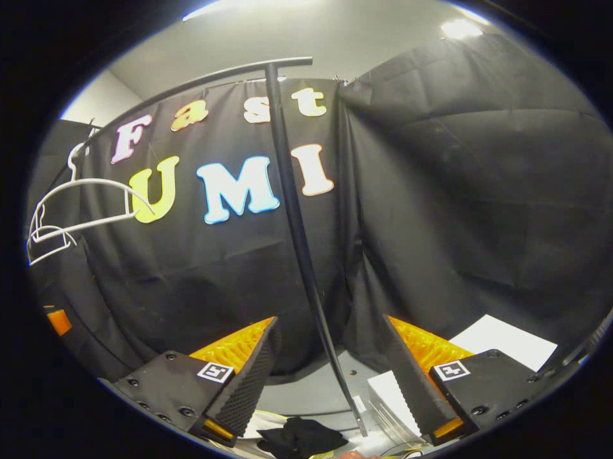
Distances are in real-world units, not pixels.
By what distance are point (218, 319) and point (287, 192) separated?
37.30 inches

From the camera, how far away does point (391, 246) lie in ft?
2.942

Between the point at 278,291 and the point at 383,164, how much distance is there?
0.887 m

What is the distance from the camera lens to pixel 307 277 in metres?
0.261

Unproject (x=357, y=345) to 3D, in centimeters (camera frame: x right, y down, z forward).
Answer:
(30.7, 84.5, 107.9)

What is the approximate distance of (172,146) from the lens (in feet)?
2.615

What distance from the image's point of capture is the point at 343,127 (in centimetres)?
106.7

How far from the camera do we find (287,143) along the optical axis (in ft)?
0.720

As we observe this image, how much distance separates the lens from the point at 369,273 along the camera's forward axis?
106.2 cm

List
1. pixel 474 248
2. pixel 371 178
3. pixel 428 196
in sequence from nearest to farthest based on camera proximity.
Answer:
pixel 474 248
pixel 428 196
pixel 371 178

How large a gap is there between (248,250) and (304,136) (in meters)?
0.743

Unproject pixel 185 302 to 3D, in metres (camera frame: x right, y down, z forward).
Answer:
(-0.604, 0.392, 0.809)

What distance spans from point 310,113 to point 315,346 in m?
1.624

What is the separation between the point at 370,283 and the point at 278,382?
37.19 inches

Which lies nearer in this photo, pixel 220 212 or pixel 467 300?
pixel 467 300

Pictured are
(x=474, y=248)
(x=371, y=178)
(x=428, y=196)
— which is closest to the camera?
(x=474, y=248)

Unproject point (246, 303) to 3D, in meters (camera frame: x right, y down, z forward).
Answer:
(-0.303, 0.406, 0.915)

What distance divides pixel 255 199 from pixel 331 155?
19.86 inches

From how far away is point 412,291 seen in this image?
2.665 feet

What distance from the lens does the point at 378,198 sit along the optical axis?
93.5 centimetres

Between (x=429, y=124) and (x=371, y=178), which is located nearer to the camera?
(x=429, y=124)

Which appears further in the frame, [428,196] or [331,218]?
[331,218]

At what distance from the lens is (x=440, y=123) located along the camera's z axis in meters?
0.566
